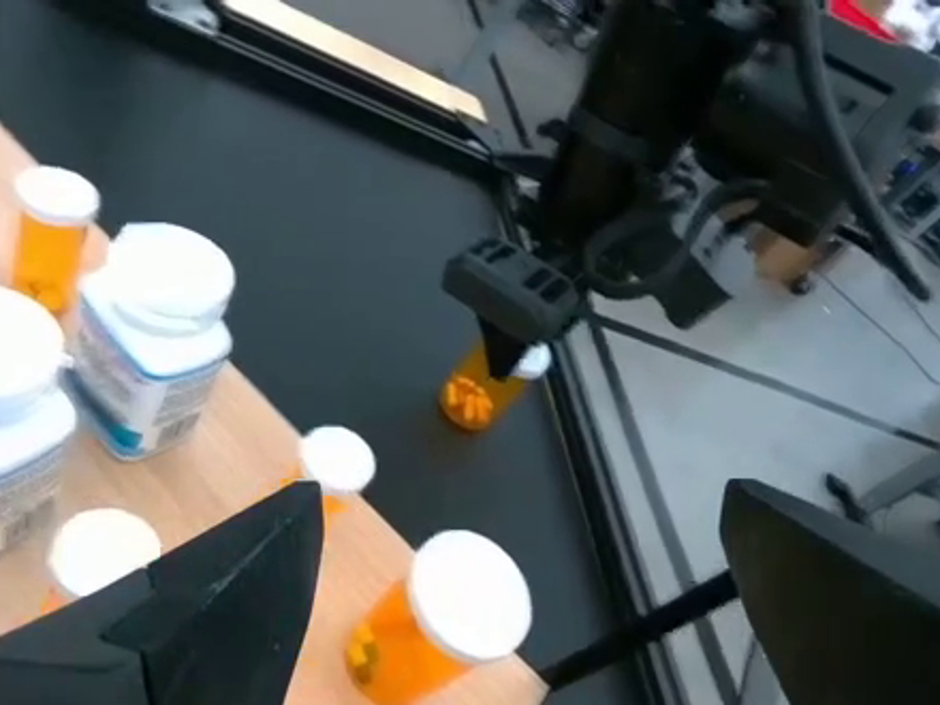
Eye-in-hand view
**Would pushing the white cap at (x=466, y=584) away from the white bottle at (x=154, y=340) send it rightward in this image?**
yes

**If you swept your eyes up from the bottom edge of the picture, which of the white cap at (x=466, y=584) or the white bottle at (x=154, y=340) would you come to first?**
the white cap

**Which side of the white cap at (x=466, y=584) is the inner side, facing the white bottle at (x=154, y=340), in the image, right or left?**
left

